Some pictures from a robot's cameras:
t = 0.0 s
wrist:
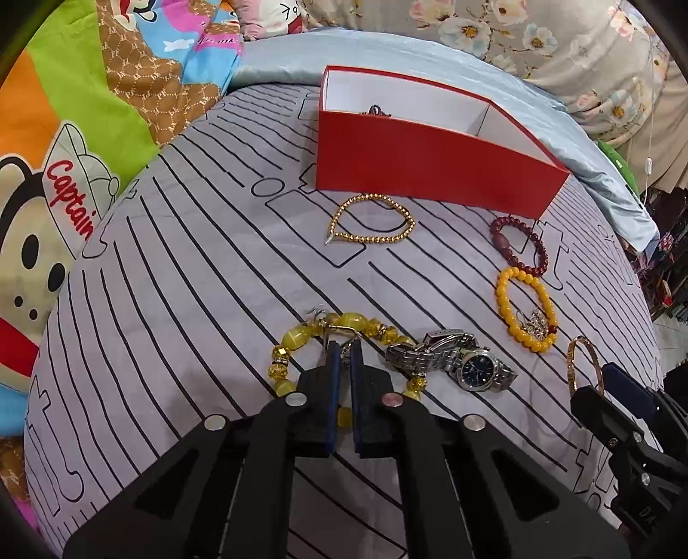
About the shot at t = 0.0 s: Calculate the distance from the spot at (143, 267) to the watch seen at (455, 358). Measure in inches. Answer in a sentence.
The straight-line distance between the spot at (143, 267) and the watch seen at (455, 358) is 8 inches.
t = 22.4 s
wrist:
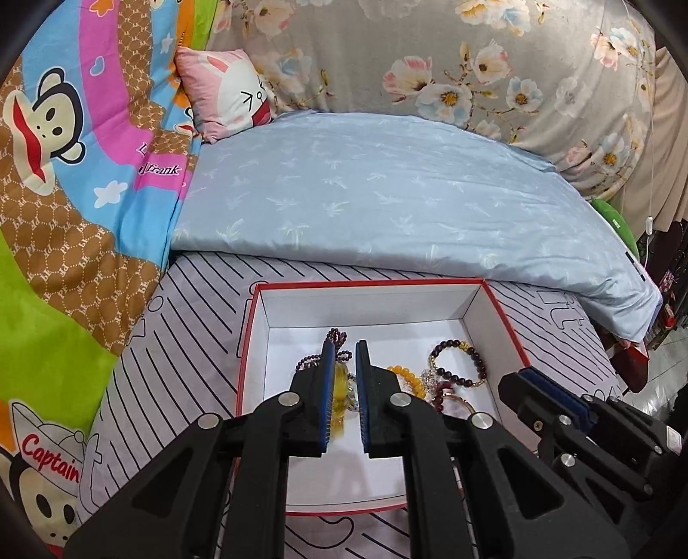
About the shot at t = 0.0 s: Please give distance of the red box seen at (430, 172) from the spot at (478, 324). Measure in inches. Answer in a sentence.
Between the red box seen at (430, 172) and the spot at (478, 324), the distance is 4 inches.
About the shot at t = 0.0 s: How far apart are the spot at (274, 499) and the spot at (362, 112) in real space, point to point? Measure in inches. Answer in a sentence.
The segment joining the spot at (274, 499) and the spot at (362, 112) has a length of 14 inches.
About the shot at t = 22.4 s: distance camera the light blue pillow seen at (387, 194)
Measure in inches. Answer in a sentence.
Measured from the camera, the light blue pillow seen at (387, 194) is 17 inches away.
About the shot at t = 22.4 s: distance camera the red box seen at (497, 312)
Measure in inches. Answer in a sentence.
The z-distance from the camera to the red box seen at (497, 312) is 9 inches.
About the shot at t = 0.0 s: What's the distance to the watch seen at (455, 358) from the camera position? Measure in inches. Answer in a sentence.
The estimated depth of the watch seen at (455, 358) from the camera is 5 inches.
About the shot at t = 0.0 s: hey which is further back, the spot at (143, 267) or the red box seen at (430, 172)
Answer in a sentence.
Of the spot at (143, 267) and the red box seen at (430, 172), the camera is farther from the red box seen at (430, 172).
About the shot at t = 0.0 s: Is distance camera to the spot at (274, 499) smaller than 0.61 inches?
No
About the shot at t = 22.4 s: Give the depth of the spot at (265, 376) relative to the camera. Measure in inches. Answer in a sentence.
The spot at (265, 376) lies at roughly 9 inches from the camera.
